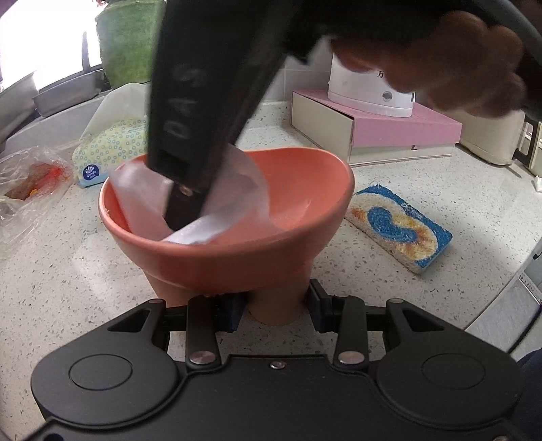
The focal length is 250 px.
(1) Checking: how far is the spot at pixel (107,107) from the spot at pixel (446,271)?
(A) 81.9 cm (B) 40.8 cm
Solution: B
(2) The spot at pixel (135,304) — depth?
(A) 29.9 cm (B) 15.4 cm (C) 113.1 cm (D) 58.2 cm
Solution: B
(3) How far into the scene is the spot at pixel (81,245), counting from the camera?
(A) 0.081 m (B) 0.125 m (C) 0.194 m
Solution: C
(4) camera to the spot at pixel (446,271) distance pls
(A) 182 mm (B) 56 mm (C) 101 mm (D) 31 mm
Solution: A
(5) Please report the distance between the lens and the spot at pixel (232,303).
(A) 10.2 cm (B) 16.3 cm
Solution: A
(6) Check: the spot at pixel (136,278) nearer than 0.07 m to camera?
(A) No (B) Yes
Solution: A
